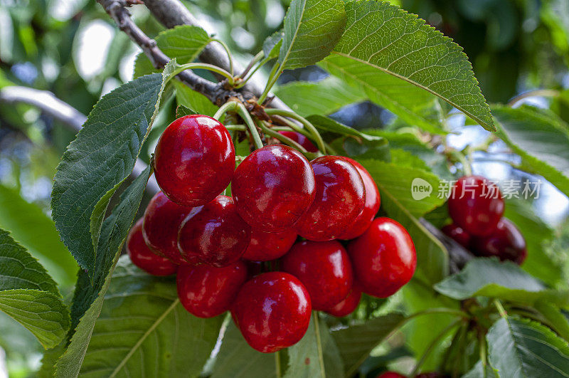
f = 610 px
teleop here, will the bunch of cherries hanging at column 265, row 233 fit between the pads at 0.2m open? Yes.
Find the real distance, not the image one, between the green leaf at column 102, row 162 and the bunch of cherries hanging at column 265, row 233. About 0.051m.
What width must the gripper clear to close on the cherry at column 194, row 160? About 0.024m.
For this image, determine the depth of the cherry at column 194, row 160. About 0.158m.
